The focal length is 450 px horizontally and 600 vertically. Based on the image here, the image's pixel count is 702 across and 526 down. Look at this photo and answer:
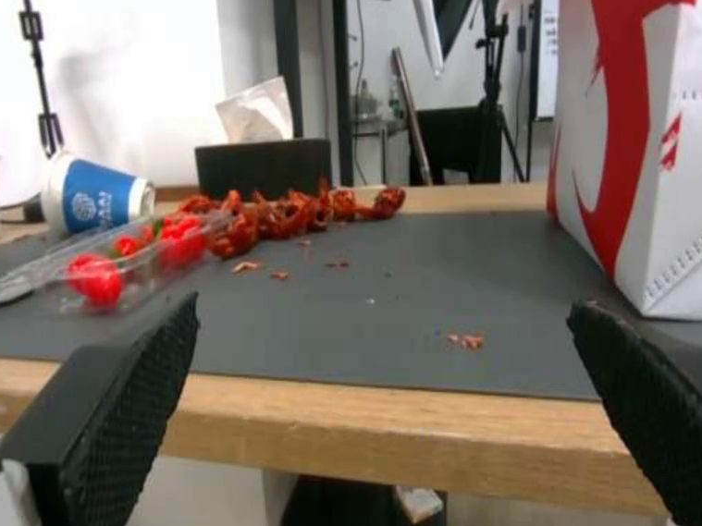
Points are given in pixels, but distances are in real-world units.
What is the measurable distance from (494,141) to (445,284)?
1843 millimetres

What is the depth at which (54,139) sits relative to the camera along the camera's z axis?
0.828 metres

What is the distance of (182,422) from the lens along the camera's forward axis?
0.219m

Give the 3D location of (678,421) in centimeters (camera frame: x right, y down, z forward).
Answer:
(6.1, 2.2, 8.3)

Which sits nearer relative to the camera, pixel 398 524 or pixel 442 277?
pixel 442 277

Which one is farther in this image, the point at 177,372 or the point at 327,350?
the point at 327,350

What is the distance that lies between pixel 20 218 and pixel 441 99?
89.85 inches

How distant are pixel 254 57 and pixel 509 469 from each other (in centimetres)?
94.8

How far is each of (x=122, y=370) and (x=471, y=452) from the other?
5.67 inches

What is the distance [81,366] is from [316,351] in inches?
7.15

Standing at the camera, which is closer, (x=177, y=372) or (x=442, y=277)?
(x=177, y=372)

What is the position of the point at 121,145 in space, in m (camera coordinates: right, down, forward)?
(-0.498, -0.190, 0.961)

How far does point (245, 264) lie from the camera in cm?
42.4

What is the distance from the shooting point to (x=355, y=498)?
3.989 ft

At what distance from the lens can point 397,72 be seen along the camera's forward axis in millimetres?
2641

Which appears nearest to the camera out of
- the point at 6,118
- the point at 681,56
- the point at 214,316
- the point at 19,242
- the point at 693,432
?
the point at 693,432

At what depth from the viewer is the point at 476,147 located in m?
2.598

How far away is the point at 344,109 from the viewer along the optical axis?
1468mm

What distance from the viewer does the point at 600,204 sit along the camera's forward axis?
0.323 metres

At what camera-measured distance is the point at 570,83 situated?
1.212ft

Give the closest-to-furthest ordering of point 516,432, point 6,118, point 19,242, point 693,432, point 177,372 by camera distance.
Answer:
point 693,432
point 177,372
point 516,432
point 19,242
point 6,118

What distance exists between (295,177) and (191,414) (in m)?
0.591

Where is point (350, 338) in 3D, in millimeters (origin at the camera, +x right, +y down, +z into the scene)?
(-2, 35, 273)
